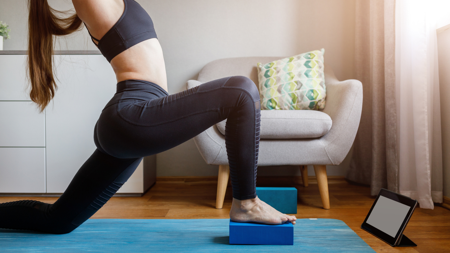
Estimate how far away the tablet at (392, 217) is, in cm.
101.3
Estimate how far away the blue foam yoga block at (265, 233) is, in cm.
87.4
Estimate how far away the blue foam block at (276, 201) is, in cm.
122.4
